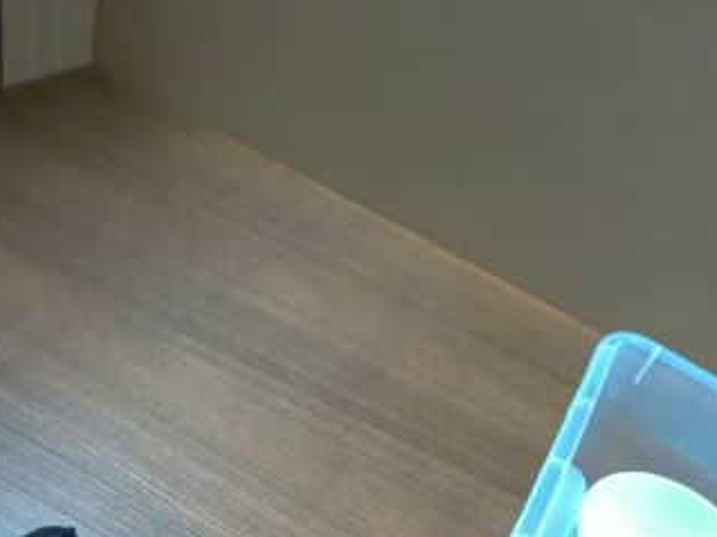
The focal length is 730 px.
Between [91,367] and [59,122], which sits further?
[59,122]

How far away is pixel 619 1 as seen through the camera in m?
0.536

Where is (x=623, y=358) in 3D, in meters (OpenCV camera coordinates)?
(0.156, 0.053, 0.414)

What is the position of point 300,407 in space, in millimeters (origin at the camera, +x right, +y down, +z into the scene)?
(-38, 93, 490)

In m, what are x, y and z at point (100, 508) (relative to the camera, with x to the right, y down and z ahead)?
(-0.137, 0.128, 0.398)

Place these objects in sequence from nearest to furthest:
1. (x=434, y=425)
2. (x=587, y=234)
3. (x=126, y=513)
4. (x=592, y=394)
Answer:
(x=592, y=394)
(x=126, y=513)
(x=434, y=425)
(x=587, y=234)

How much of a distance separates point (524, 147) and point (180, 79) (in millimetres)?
356

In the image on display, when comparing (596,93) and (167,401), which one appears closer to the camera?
(167,401)

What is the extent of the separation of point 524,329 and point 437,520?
0.232 metres

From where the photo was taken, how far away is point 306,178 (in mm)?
732

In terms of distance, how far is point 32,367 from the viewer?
46.5 centimetres

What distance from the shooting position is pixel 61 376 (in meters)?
0.464

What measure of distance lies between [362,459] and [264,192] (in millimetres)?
310

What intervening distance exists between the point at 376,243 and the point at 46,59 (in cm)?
37.3

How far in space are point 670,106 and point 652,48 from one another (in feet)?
0.153

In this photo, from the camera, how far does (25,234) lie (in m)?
0.561

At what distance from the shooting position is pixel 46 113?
703mm

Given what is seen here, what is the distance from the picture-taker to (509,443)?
0.510m

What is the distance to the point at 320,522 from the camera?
422 millimetres

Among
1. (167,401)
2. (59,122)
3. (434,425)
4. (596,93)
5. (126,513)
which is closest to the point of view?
(126,513)

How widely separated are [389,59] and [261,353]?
11.30 inches

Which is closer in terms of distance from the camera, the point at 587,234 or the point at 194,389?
the point at 194,389

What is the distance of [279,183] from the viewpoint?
0.715 meters
